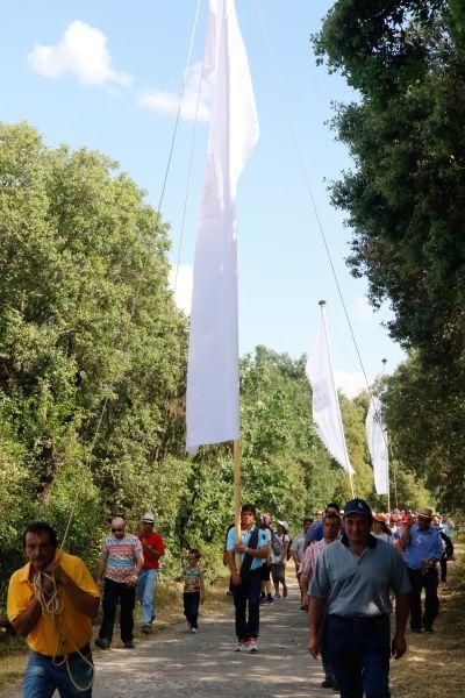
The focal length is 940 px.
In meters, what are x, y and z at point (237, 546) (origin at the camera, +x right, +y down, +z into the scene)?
(0.06, 2.29, 10.95)

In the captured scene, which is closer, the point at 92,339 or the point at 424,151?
the point at 424,151

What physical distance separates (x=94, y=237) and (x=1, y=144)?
14.5 feet

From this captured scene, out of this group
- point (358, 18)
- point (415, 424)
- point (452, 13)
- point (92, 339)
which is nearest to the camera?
point (452, 13)

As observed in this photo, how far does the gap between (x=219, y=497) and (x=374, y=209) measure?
61.1 feet

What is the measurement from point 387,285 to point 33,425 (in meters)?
13.5

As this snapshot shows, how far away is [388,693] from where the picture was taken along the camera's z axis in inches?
245

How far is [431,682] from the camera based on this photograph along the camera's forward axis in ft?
32.8

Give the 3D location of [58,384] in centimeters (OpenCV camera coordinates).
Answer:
(-554, 113, 2995)

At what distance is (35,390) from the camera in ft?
97.1

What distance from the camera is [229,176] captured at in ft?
36.3

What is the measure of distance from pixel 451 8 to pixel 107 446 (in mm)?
24447

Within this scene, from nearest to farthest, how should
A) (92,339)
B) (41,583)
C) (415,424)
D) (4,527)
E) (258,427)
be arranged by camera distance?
(41,583)
(4,527)
(415,424)
(92,339)
(258,427)

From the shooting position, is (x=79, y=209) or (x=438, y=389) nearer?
(x=438, y=389)

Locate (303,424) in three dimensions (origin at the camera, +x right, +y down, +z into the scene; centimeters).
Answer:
(423, 444, 5562)

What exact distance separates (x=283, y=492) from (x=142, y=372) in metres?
9.34

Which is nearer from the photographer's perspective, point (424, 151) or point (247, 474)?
point (424, 151)

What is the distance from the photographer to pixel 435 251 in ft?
39.8

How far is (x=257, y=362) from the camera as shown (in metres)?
38.1

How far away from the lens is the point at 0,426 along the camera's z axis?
2542cm

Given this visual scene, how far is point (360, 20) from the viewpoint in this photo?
11.7 meters

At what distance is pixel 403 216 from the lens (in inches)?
532

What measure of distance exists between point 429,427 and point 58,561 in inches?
832
